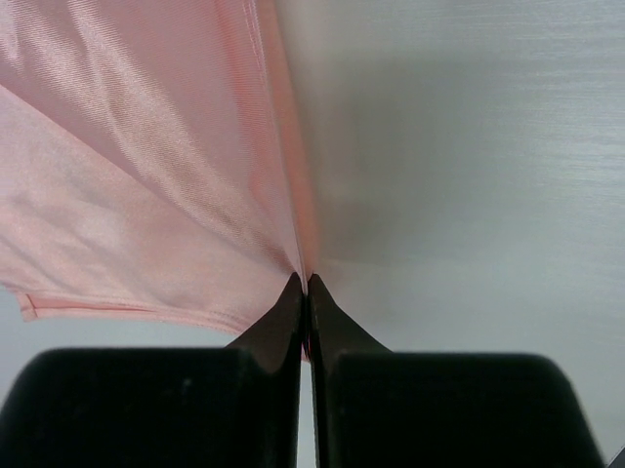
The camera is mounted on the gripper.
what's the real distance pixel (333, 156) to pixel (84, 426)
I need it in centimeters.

around 11.1 cm

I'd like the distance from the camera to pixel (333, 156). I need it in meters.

around 0.130 m

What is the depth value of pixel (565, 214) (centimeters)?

around 11.7 cm

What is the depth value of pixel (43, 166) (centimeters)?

around 17.4 cm

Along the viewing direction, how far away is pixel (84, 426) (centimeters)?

around 3.0 cm

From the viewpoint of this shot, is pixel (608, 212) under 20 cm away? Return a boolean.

true

